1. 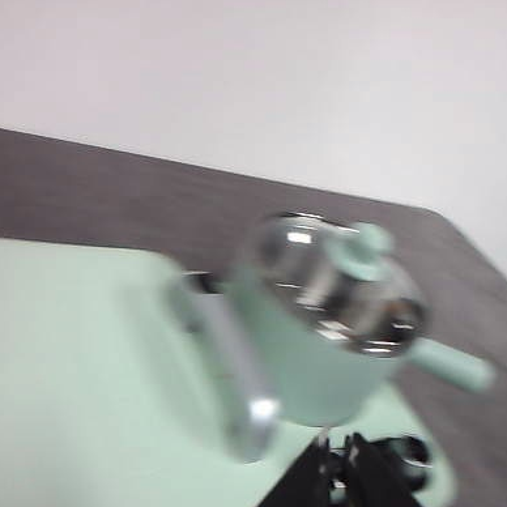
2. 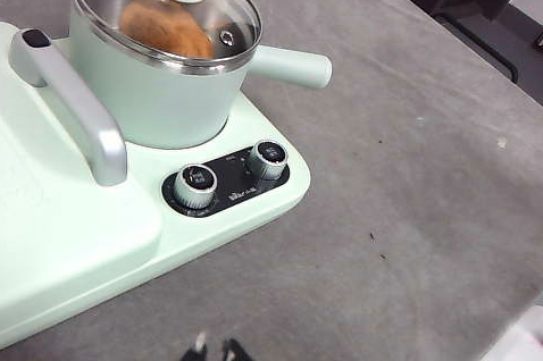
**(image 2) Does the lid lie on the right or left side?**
left

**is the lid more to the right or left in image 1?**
right

